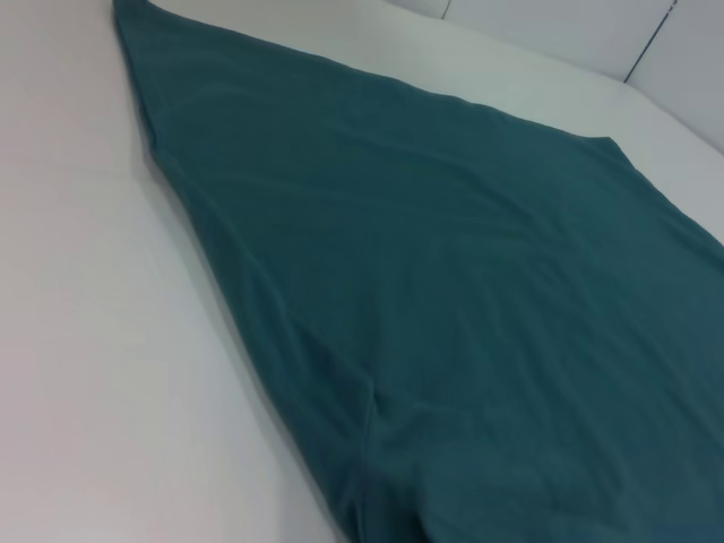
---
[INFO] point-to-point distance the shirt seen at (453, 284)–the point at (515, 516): 15.5 cm
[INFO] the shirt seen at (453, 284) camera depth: 39.2 cm
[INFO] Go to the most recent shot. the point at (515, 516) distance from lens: 26.3 cm
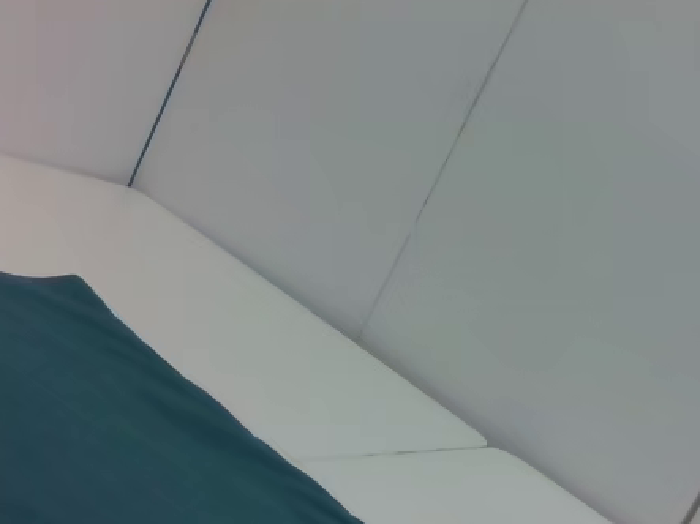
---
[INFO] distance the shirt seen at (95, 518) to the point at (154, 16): 79.0 cm
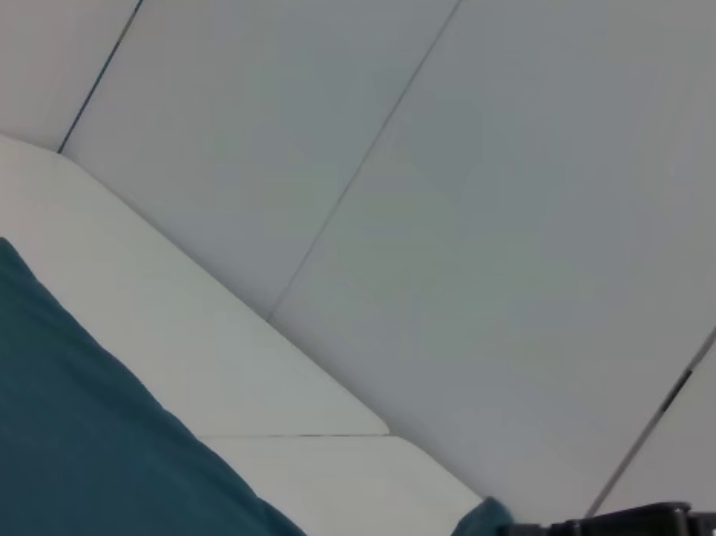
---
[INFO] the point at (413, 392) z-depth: 94.0 cm
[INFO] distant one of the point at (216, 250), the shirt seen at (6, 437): The point at (216, 250)
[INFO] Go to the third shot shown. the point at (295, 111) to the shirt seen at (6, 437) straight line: 62.2 cm
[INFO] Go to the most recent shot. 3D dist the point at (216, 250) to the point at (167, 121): 18.0 cm
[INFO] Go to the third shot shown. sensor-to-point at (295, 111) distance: 104.3 cm
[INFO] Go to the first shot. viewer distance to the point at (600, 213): 59.0 cm
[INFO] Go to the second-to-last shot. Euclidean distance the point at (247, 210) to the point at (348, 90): 18.6 cm
